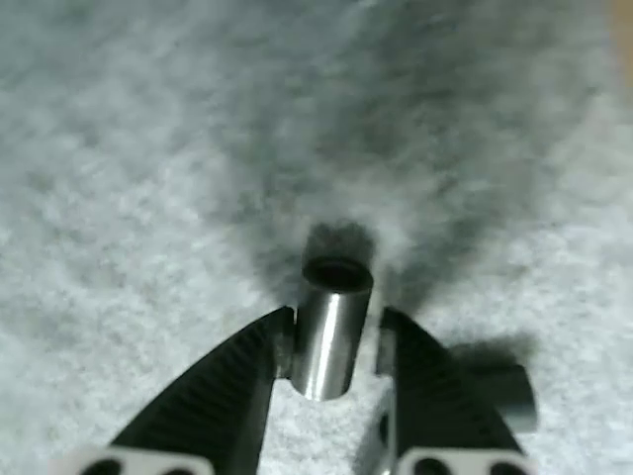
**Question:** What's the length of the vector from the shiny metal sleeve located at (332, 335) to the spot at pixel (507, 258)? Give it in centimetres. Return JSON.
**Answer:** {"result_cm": 5}

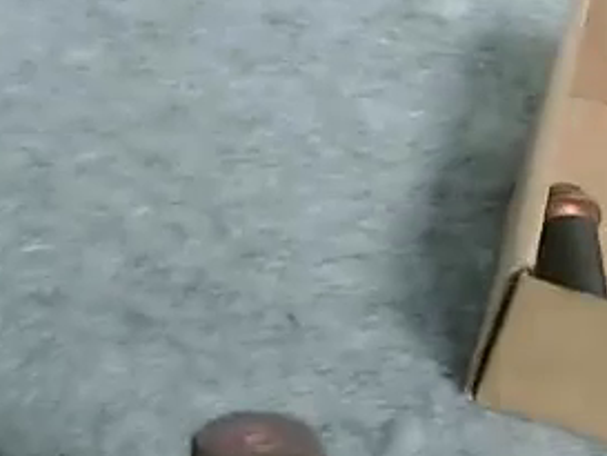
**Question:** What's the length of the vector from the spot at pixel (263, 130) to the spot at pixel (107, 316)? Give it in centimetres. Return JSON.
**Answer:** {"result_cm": 9}

